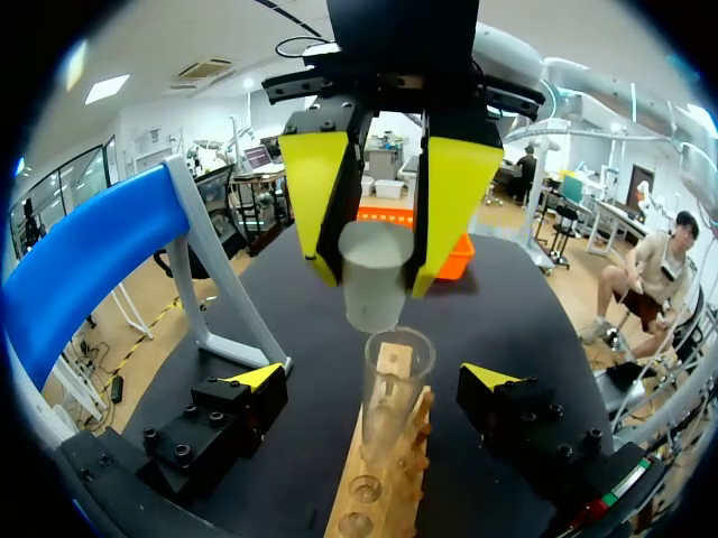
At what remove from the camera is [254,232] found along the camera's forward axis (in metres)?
2.113

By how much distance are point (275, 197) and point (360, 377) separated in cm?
252.2

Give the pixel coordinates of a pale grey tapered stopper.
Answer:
(373, 289)

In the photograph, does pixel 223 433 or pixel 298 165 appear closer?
pixel 223 433

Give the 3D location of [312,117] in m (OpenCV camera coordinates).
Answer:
(-0.025, -0.070, 0.083)

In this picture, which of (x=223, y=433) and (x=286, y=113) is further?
(x=286, y=113)

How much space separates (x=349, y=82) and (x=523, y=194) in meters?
5.017

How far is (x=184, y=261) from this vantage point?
0.678 ft

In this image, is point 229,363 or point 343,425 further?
point 229,363

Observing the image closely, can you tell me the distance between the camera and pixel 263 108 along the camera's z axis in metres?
4.312

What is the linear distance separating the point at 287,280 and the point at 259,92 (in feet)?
21.231

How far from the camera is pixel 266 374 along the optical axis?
0.091 m

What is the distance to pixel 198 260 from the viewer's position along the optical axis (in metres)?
0.966

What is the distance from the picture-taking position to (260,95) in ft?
13.526

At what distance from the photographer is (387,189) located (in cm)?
341.9

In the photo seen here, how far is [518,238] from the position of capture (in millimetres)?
2129

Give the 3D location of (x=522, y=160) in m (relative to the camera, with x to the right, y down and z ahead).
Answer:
(2.859, -2.251, 3.409)

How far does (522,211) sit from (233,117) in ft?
15.445

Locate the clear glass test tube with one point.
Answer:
(398,376)
